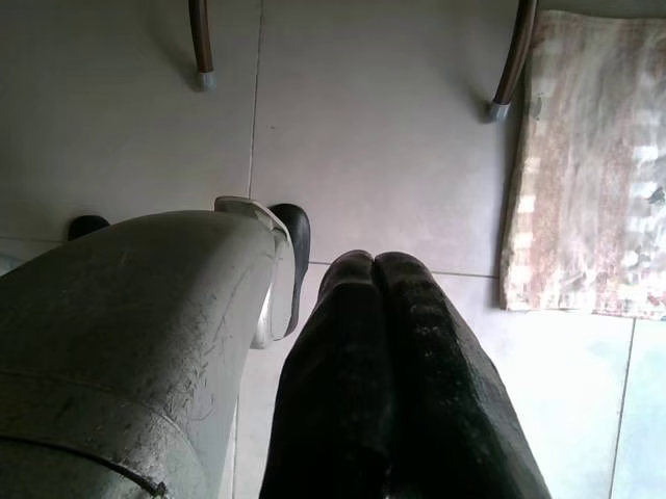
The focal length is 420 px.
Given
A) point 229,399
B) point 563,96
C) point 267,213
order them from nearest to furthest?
point 229,399
point 267,213
point 563,96

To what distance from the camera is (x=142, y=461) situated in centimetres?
9.0

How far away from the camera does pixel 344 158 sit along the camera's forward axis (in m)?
0.612

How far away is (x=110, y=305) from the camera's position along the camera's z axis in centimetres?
10.7

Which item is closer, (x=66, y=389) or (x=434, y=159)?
(x=66, y=389)

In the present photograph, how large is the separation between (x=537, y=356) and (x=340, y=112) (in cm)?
47.5

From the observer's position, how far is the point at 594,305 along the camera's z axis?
25.11 inches

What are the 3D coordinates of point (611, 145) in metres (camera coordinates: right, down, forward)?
(0.402, -0.144, 0.611)

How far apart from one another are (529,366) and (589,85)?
16.68 inches

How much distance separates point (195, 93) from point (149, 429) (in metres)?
0.590

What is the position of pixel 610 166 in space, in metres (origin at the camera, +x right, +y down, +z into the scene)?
(0.403, -0.113, 0.615)

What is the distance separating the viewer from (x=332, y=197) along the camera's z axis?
2.027 feet

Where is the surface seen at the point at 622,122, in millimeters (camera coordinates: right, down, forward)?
(416, -176, 608)

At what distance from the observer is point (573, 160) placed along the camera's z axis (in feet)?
2.010

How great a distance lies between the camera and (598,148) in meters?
0.612

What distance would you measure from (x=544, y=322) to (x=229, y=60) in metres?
0.608

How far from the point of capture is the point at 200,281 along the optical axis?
0.131 m

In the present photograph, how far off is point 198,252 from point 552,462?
0.734m

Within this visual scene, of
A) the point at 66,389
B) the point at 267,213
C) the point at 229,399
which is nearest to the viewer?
the point at 66,389

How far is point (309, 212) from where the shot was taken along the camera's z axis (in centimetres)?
62.0

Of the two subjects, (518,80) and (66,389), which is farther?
(518,80)

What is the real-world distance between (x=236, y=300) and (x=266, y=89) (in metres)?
0.520

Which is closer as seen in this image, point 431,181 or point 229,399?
point 229,399
